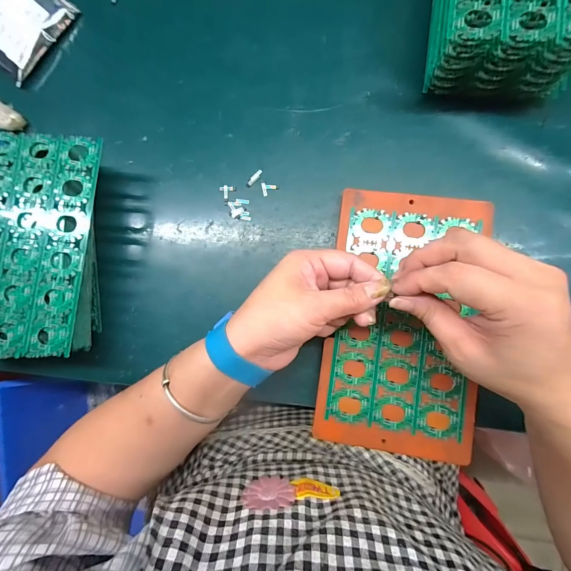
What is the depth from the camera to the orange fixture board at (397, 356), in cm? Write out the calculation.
Edges: (416, 195), (391, 453)
Real span across the view ≈ 24.2 cm
Span in pixels = √((416 − 391)² + (453 − 195)²) = 259 px
Focal length ≈ 300 px
Distance = focal length × real span ÷ span in pixels = 300 × 24.2 ÷ 259 = 28.0 cm
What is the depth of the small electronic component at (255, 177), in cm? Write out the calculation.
Edges: (262, 170), (246, 185)
Real span across the view ≈ 2.3 cm
Span in pixels = √((262 − 246)² + (185 − 170)²) = 22 px
Distance = focal length × real span ÷ span in pixels = 300 × 2.3 ÷ 22 = 31.4 cm
